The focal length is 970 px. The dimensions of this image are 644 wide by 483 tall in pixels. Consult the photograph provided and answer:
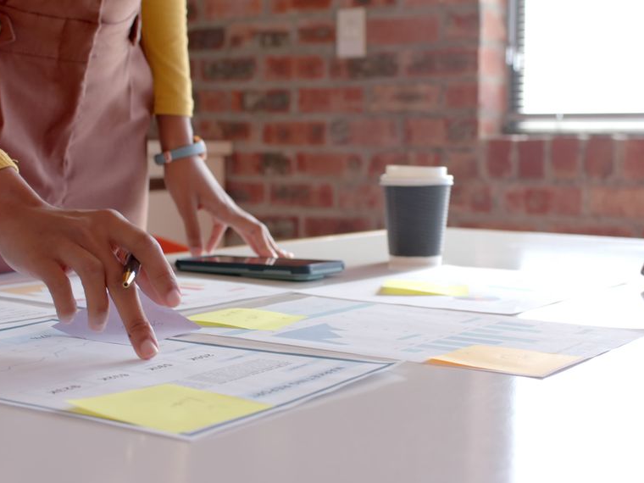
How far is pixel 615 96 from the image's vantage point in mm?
2494

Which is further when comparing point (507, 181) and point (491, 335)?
point (507, 181)

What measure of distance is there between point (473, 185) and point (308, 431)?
6.78ft

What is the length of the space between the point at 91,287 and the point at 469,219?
194cm

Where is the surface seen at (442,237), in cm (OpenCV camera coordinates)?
(16, -1, 133)

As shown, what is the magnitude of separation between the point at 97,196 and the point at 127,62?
203 millimetres

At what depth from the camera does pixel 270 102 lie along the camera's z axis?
2812 millimetres

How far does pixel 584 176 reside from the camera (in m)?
2.42

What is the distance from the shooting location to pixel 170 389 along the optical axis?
594 mm

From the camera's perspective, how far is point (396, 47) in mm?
2587

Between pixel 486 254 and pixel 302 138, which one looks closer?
pixel 486 254

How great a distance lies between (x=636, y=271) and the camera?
4.17 ft

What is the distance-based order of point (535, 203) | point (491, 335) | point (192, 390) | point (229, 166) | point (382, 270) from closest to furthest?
point (192, 390), point (491, 335), point (382, 270), point (535, 203), point (229, 166)

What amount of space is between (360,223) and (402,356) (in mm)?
2006

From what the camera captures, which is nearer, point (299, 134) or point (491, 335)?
point (491, 335)

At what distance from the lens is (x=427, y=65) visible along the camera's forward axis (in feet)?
8.39

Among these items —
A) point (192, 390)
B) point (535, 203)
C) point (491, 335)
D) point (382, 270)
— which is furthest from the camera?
point (535, 203)

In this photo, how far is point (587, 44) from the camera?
2.51m

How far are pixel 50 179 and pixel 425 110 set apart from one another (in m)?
1.45

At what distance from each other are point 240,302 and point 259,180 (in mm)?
1920

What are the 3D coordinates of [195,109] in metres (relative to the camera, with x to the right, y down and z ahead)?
(-0.38, -0.40, 2.93)

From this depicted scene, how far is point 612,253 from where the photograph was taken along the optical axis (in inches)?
58.0

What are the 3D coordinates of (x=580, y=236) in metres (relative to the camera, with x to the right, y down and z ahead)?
(0.45, -0.01, 1.71)
